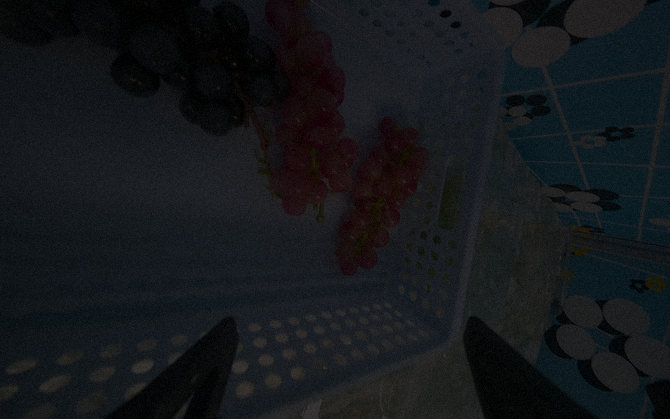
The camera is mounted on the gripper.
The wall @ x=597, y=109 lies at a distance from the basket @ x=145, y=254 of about 53.5 cm.
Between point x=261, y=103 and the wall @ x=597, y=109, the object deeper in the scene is the wall @ x=597, y=109.
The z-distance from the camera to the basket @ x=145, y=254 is 14.7 cm.
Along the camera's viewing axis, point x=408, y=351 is 17.9 cm out.
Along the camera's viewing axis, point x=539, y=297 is 60.8 cm out.
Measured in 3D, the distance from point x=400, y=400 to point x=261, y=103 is 37.5 cm.
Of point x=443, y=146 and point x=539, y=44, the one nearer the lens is point x=443, y=146.
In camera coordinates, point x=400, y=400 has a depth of 31.5 cm.
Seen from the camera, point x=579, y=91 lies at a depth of 31.6 cm.
